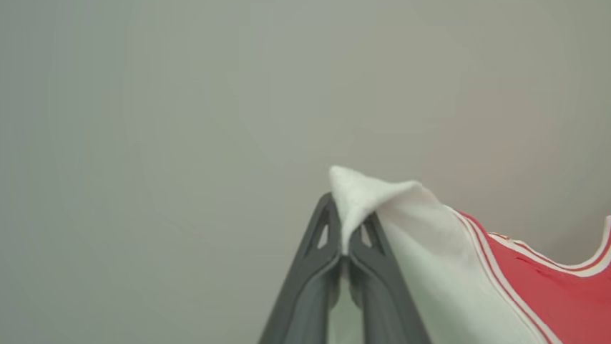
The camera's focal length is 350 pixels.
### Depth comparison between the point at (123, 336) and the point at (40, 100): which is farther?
The point at (123, 336).

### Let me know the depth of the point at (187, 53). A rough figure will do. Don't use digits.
Twenty-seven centimetres.

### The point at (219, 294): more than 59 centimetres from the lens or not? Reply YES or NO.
NO.

